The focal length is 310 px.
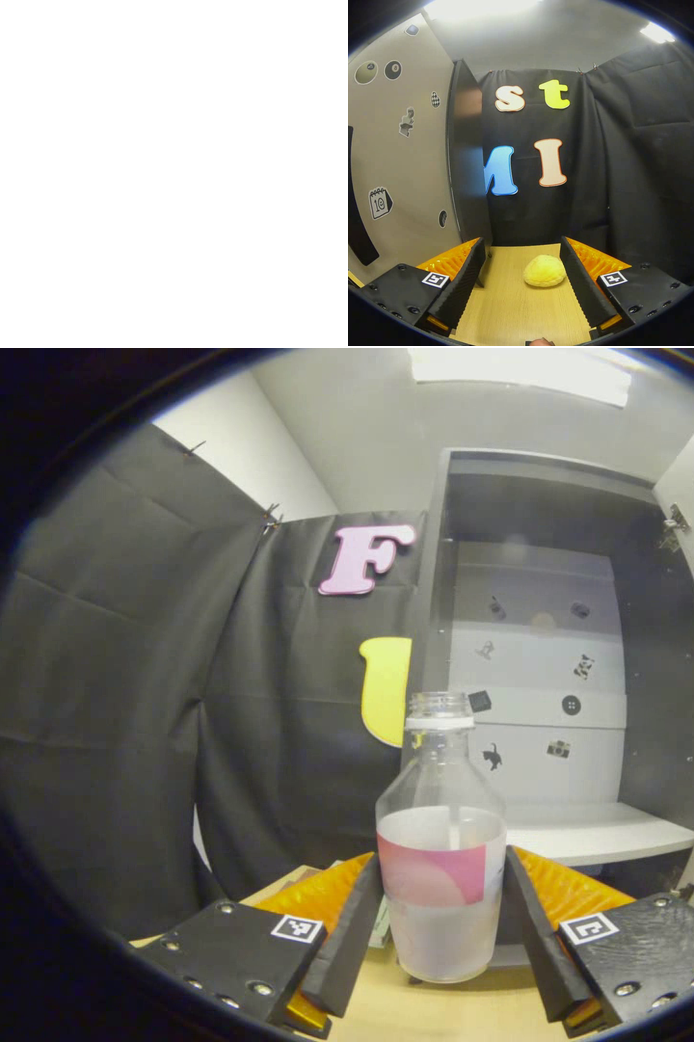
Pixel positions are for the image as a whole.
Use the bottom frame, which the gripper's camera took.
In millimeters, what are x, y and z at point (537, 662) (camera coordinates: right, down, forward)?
(355, -73, 497)

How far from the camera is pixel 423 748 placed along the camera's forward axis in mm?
117

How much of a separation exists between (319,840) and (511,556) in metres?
1.019

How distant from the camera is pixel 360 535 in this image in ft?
3.520

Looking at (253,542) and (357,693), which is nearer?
(357,693)

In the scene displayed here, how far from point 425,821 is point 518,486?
0.558 meters

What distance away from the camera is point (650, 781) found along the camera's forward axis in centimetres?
28.8

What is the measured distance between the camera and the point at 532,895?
70 millimetres

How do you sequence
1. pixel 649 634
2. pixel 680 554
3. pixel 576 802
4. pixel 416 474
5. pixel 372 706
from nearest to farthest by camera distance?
pixel 680 554 < pixel 649 634 < pixel 576 802 < pixel 372 706 < pixel 416 474

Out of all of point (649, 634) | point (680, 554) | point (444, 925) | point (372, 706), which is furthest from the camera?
point (372, 706)

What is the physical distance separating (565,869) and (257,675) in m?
1.041

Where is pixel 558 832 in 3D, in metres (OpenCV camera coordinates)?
(0.255, 0.207, 0.287)

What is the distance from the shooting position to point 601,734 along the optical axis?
16.55 inches

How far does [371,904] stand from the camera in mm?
102

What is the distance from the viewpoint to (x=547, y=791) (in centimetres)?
44.7

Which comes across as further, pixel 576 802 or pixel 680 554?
pixel 576 802

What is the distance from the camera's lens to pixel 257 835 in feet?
3.071

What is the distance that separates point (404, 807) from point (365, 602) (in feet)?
3.132

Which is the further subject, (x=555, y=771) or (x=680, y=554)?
(x=555, y=771)

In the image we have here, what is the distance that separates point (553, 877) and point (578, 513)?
63.0cm

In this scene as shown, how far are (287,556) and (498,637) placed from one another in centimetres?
98.3

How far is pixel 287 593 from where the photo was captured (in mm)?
1086

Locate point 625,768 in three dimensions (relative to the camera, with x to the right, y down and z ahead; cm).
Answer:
(49.7, 16.1, 37.5)
